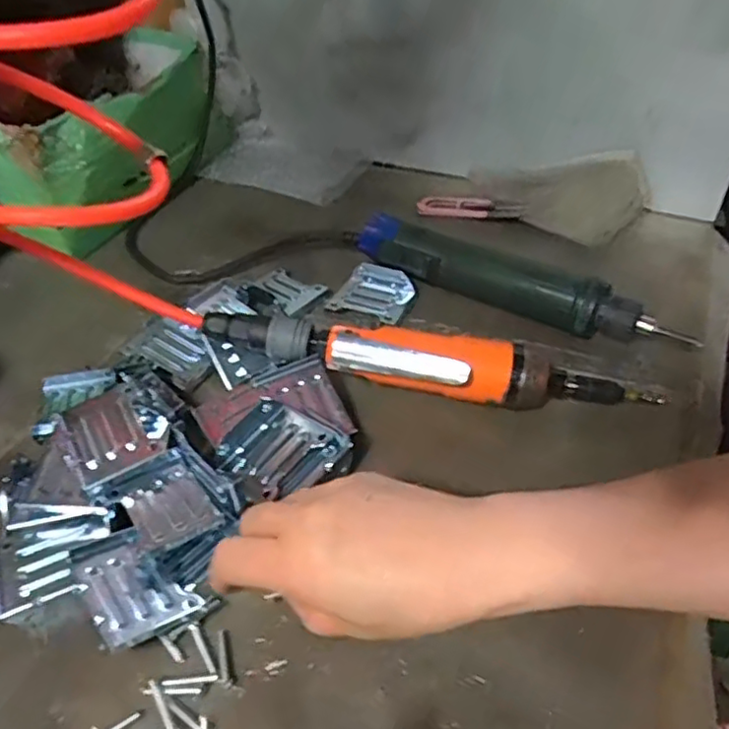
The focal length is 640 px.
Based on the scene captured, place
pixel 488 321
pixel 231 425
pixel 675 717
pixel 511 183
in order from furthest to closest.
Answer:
pixel 511 183 → pixel 488 321 → pixel 231 425 → pixel 675 717

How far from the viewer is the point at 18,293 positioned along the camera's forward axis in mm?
548

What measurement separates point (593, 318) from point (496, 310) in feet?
0.235

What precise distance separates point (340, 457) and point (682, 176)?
1.413 ft

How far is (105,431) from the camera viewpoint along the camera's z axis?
36.0 centimetres

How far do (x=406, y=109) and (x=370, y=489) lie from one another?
18.91 inches

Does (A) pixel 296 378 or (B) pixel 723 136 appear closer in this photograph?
(A) pixel 296 378

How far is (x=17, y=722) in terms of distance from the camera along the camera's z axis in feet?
0.948

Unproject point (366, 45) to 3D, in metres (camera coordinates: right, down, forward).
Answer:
(0.002, -0.298, 0.600)

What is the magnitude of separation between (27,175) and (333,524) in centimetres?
42.2

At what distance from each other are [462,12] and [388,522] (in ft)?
1.543

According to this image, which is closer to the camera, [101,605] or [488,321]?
[101,605]

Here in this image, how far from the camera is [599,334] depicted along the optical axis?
457 mm

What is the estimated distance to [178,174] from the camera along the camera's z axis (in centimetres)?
64.6

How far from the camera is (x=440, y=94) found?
2.050ft

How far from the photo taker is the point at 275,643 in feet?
1.009

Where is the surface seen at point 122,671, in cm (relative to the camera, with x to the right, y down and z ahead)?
(-11.4, 14.5, 30.2)

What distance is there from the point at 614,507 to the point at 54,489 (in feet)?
0.930

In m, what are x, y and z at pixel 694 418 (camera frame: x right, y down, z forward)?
(0.209, 0.034, 0.407)

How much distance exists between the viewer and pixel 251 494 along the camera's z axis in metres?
0.353

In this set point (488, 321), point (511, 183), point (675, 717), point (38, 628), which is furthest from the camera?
point (511, 183)

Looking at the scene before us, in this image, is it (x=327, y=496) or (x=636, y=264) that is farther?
(x=636, y=264)

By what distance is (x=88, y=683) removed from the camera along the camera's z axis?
11.81 inches
